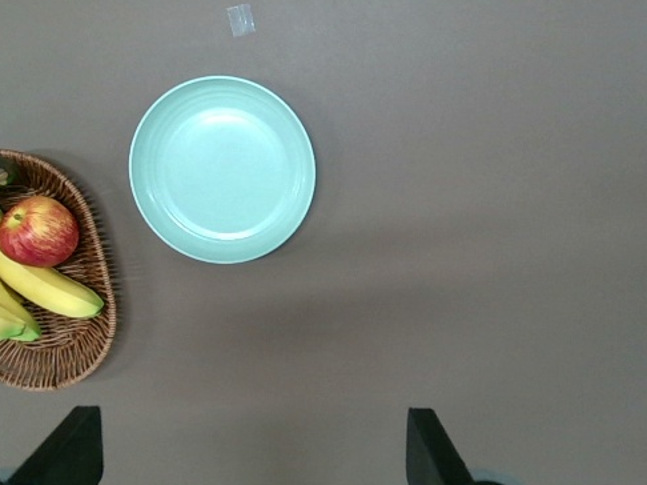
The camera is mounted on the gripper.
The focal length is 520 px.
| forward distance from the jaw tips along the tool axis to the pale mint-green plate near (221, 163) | 0.41 m |
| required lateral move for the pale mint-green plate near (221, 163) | Left |
